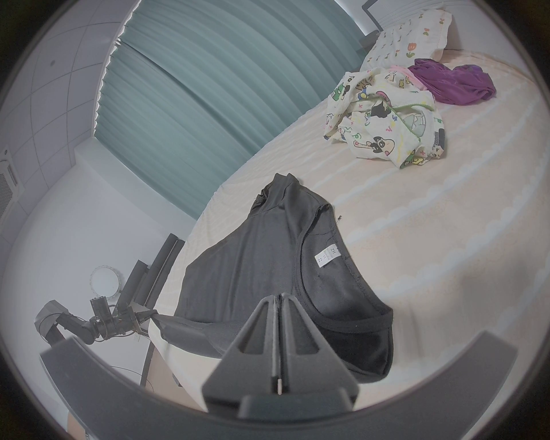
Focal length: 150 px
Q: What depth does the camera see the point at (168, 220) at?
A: roughly 216.1cm
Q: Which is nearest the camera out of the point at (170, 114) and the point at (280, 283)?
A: the point at (280, 283)
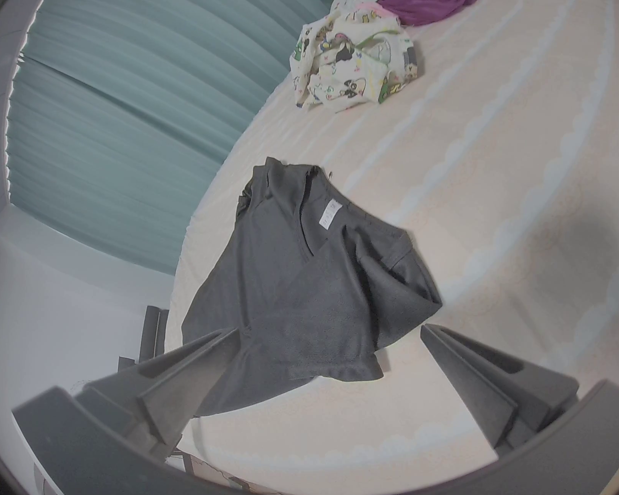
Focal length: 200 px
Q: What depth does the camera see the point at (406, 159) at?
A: roughly 16.6cm
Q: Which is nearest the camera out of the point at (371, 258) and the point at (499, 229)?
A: the point at (499, 229)
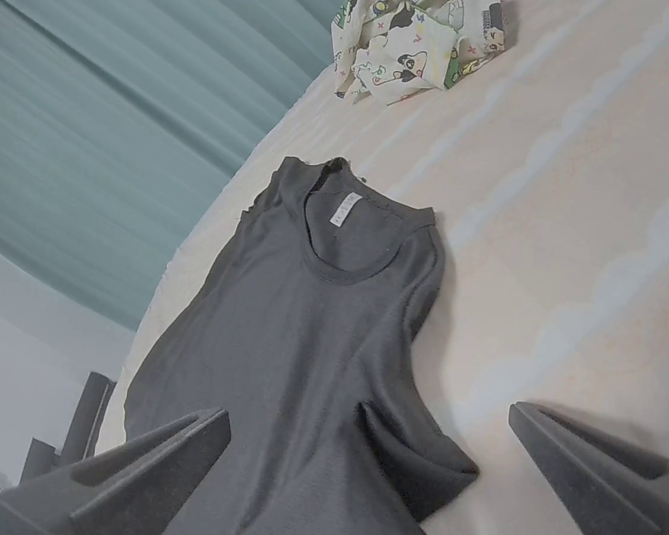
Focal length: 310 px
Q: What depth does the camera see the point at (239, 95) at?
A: roughly 140.1cm
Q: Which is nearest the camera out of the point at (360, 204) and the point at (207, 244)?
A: the point at (360, 204)
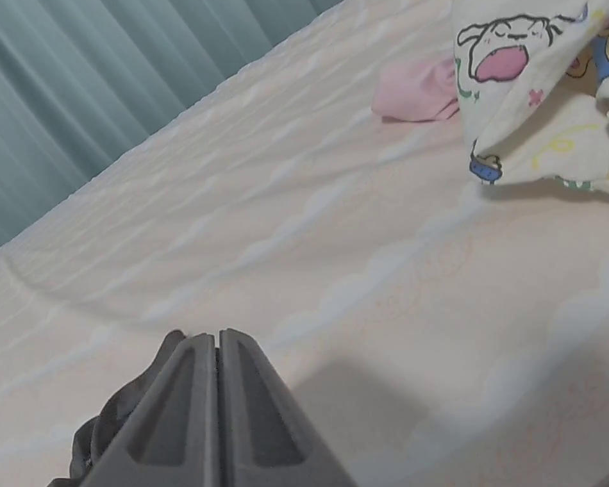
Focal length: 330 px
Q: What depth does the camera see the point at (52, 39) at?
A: roughly 80.7cm
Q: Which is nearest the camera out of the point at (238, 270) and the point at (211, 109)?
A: the point at (238, 270)
